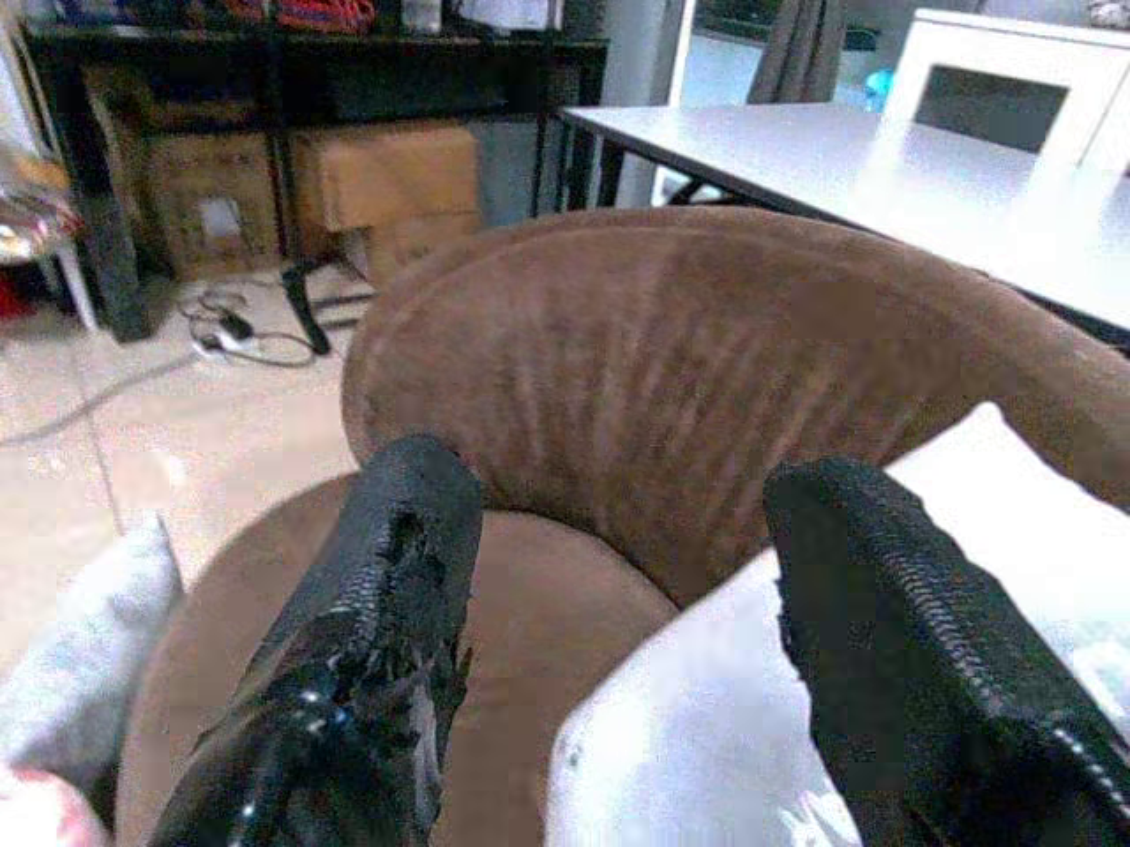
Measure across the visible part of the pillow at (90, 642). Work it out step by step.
Real size ≈ 25.2 cm
Edge pixels: (39, 770), (138, 524)
Apparent size = √((138 − 39)² + (770 − 524)²) = 265 px
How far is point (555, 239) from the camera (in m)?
0.771
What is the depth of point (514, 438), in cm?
79.5
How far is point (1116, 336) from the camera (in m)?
0.596
